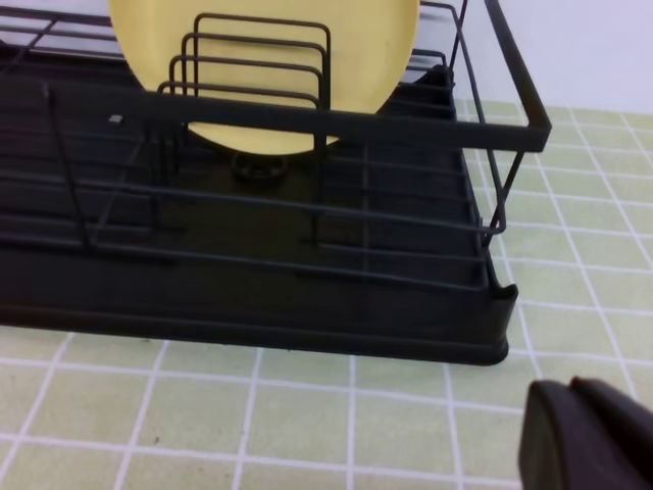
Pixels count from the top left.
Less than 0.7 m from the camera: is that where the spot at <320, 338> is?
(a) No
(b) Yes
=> b
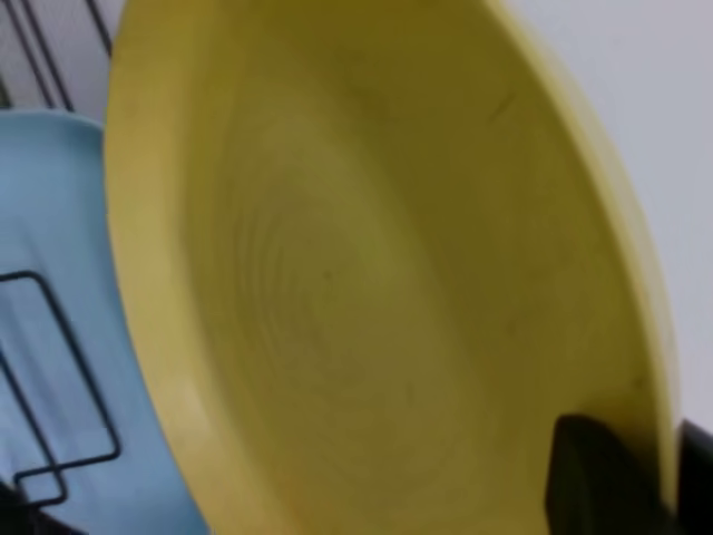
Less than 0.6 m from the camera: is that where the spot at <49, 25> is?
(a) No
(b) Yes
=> b
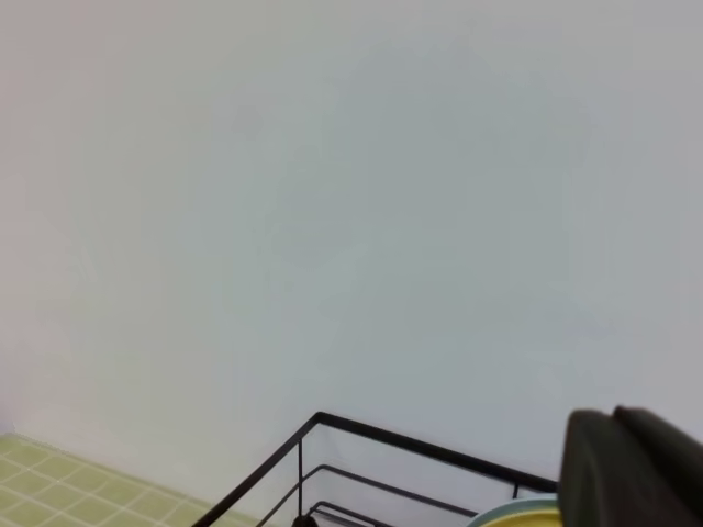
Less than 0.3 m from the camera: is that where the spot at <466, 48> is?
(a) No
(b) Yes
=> a
